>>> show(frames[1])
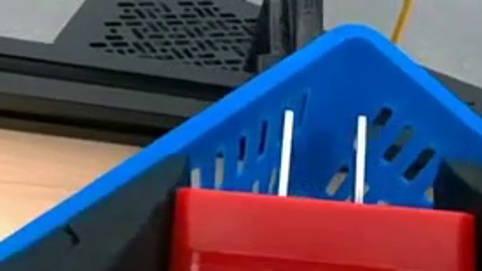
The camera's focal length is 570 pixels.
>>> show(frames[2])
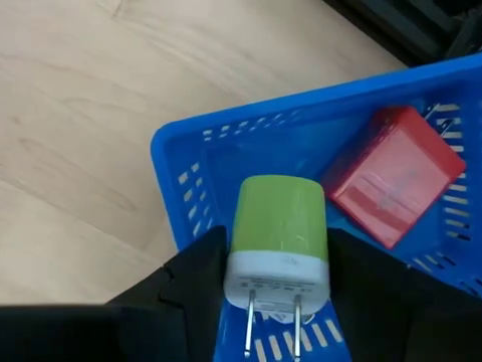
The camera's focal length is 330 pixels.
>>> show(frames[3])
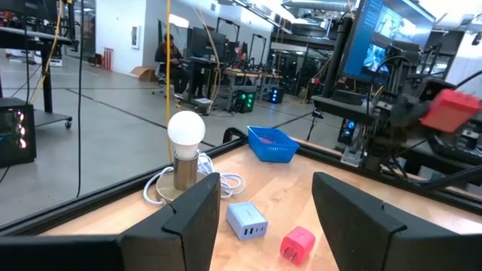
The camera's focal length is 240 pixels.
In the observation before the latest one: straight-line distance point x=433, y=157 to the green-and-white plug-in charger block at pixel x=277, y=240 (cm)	10
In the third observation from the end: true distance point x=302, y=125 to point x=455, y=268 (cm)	6
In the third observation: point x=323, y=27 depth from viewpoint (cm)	507
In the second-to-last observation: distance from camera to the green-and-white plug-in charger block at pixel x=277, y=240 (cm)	8
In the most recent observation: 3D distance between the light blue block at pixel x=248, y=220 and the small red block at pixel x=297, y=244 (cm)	8
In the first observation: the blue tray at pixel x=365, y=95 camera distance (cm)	14
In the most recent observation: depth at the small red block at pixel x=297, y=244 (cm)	32
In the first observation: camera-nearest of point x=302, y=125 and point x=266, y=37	point x=302, y=125
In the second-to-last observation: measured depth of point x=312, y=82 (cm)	16
